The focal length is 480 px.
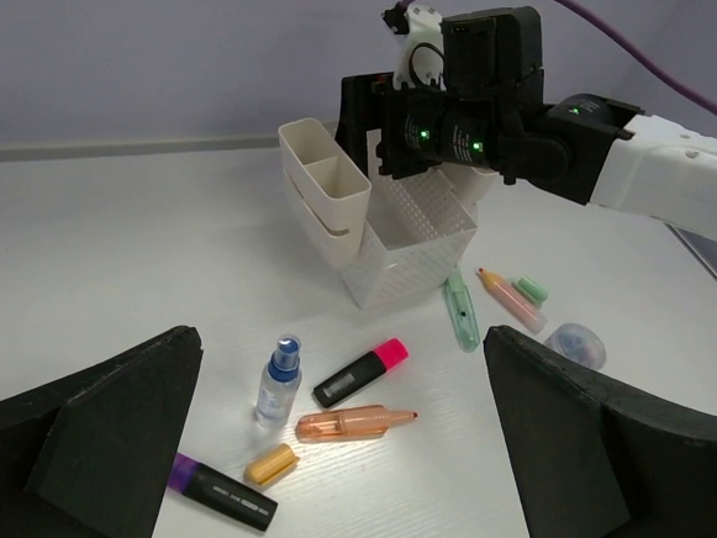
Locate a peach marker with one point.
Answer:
[509, 297]

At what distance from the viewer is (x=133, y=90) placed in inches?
23.00

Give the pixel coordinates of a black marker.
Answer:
(221, 491)

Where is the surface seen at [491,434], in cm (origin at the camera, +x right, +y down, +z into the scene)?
(13.3, 16.5, 47.4)

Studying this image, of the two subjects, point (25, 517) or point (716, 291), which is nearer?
point (25, 517)

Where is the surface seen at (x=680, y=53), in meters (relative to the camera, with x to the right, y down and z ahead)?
(0.524, -0.350, 0.785)

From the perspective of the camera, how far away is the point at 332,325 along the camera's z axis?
0.512 metres

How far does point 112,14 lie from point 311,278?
349mm

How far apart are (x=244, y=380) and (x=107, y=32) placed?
40.3 cm

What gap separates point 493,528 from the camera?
41.8 centimetres

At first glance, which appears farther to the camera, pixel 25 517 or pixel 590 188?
pixel 590 188

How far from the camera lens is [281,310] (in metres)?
0.508

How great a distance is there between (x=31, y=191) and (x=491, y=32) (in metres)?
0.497

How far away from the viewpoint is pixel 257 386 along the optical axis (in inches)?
17.72

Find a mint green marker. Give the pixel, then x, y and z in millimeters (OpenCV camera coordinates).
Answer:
(460, 311), at (118, 49, 554)

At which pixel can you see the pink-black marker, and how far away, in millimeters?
(360, 373), 468 millimeters

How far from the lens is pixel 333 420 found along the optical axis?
1.435ft

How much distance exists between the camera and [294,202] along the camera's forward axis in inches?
19.48

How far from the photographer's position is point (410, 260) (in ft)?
1.603

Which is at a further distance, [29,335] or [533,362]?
[29,335]

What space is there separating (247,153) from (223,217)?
0.122 meters
